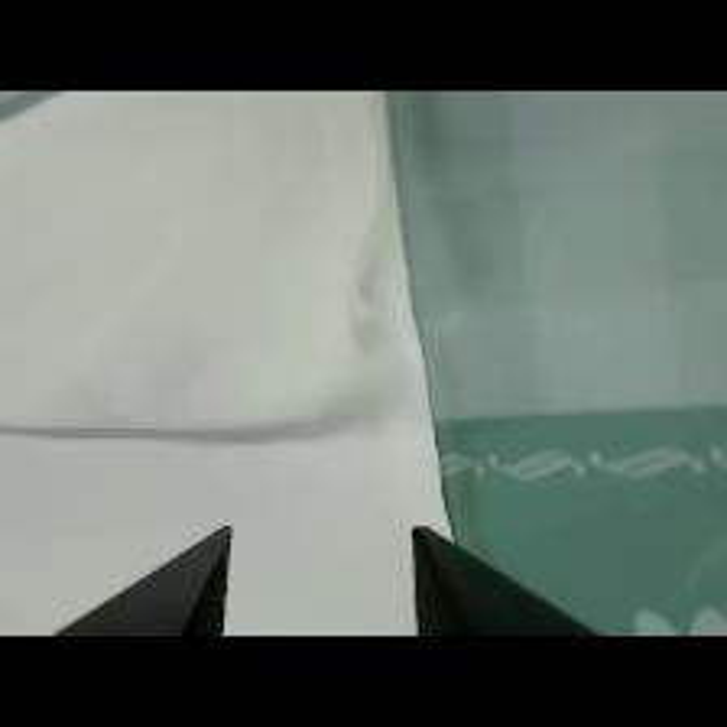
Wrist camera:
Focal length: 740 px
> Point (394, 322) closer than point (144, 507)?
Yes.
> between point (475, 296) and point (326, 530) which is further from camera
Point (326, 530).
> Along the viewing direction, how far away is point (219, 426)? (in centimetres) Roughly is fine. Spell it out.
Thirty-five centimetres.
> Distance, point (394, 322) to point (144, 507)? (in centimetres) Roughly is fine. Spell it out.
Eighteen centimetres.
